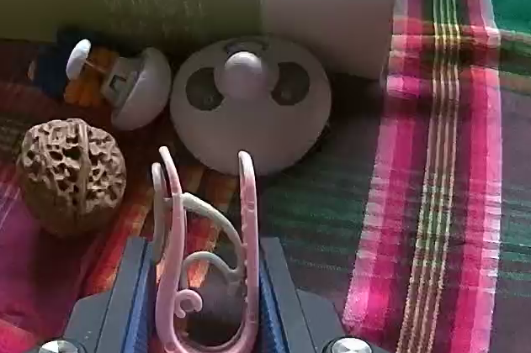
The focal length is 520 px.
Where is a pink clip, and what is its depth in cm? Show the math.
Position in the image: (174, 302)
Endpoints: (156, 261), (258, 261)
Size in the image = 258 - 156 = 102 px
Actual size ~ 2.2 cm
Distance = focal length * actual size / size in the image = 520 * 2.2 / 102 = 11.2 cm
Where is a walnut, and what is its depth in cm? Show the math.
Position in the image: (71, 165)
Endpoints: (58, 120), (86, 231)
Size in the image = sqrt((86 - 58)**2 + (231 - 120)**2) = 114 px
Actual size ~ 3.0 cm
Distance = focal length * actual size / size in the image = 520 * 3.0 / 114 = 13.7 cm
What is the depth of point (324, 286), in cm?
12.4
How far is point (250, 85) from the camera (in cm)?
13.7
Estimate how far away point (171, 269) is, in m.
0.107
